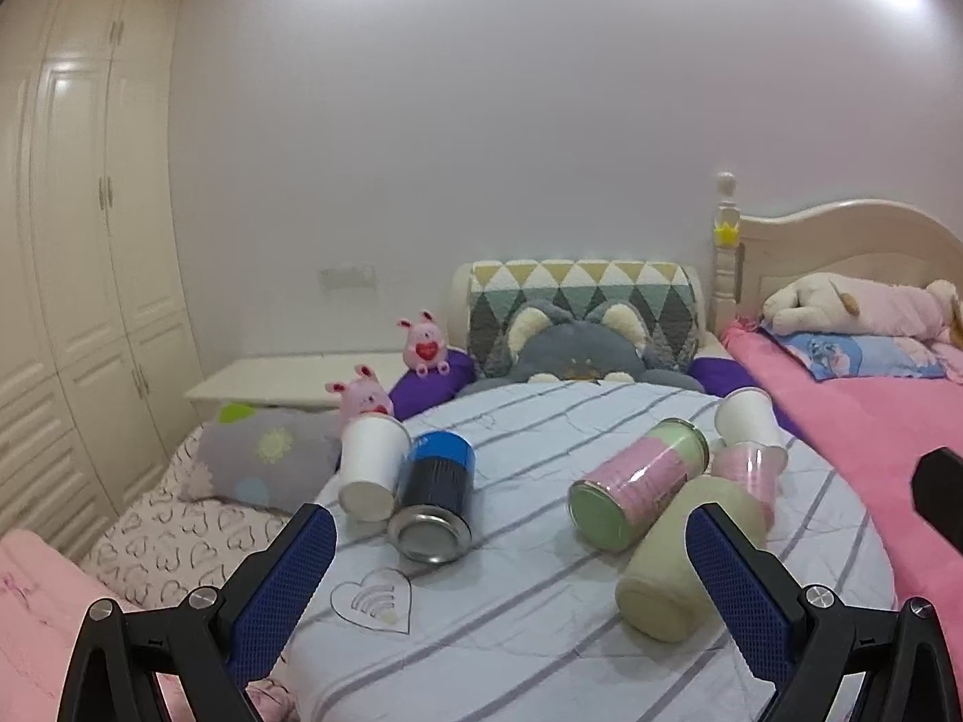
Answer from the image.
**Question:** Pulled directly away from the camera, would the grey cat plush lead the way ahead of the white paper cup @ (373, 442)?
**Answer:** yes

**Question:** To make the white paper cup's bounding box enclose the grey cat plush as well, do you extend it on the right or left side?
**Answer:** right

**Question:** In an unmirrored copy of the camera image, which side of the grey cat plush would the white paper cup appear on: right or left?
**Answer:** left

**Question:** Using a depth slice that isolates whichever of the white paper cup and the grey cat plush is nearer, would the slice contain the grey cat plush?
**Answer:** no

